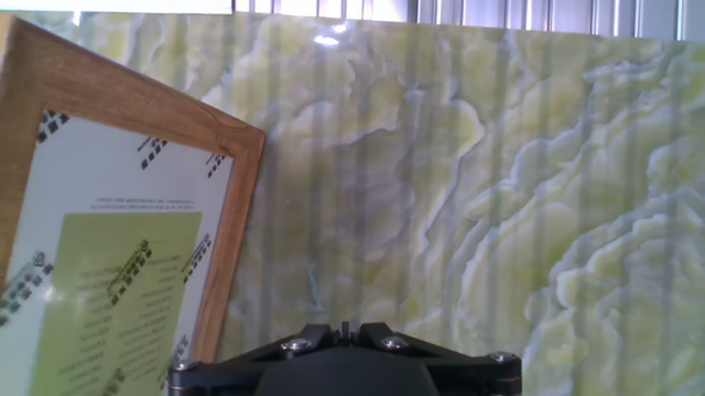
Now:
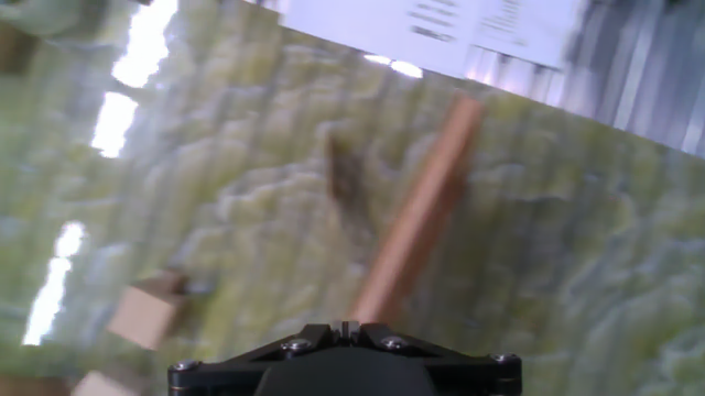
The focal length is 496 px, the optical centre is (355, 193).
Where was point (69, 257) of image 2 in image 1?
out of view
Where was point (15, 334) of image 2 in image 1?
out of view
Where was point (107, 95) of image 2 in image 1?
out of view
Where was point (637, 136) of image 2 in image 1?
[458, 28]
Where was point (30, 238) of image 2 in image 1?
out of view
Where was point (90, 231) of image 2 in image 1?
out of view
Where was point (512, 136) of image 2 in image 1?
[308, 70]
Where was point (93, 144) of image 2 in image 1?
out of view
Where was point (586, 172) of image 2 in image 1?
[409, 88]
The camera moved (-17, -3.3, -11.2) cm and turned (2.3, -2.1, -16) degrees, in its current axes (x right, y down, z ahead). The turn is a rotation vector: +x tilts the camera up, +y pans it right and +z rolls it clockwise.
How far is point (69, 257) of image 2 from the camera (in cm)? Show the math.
Match in image 1: out of view, so can't triangulate
Estimated depth ≈ 54.8 cm
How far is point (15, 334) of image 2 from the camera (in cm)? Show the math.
Match in image 1: out of view, so can't triangulate
Estimated depth ≈ 54.6 cm
